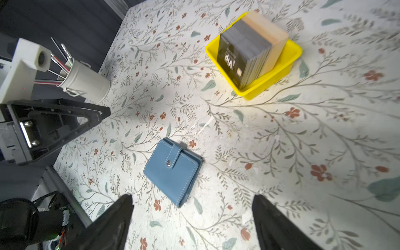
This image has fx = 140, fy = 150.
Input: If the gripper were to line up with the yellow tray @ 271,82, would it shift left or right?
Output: Relative to the end effector, the yellow tray @ 271,82 falls on the right.
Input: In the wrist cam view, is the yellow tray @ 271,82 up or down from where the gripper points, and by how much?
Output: In the eye-in-hand camera, the up/down gap between the gripper's aim and the yellow tray @ 271,82 is 4.5 cm up.
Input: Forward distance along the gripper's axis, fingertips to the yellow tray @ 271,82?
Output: To be level with the yellow tray @ 271,82, the gripper must still advance 15.2 cm.
